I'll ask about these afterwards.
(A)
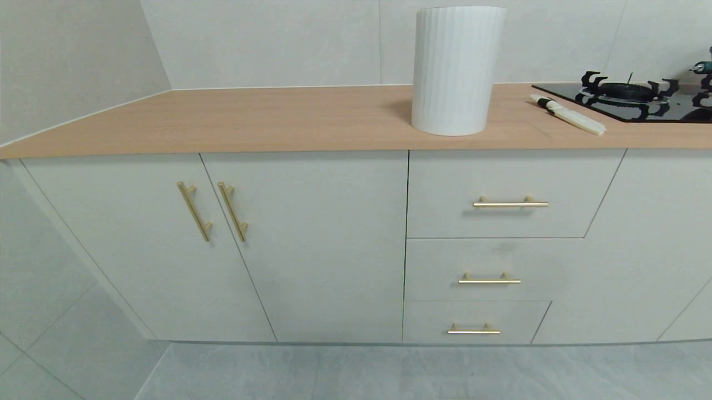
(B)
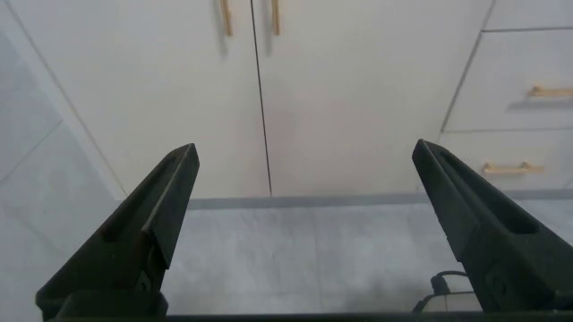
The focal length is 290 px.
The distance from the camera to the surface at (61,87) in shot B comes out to 62.1 cm.
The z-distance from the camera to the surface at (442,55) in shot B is 59.4 cm.
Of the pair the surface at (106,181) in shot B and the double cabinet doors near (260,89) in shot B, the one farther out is the surface at (106,181) in shot B.
